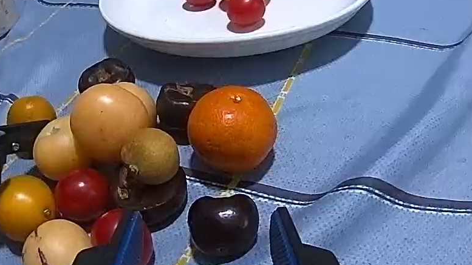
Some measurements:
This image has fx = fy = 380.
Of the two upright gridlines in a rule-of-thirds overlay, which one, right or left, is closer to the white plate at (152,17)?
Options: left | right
left
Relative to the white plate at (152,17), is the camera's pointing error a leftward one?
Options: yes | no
no
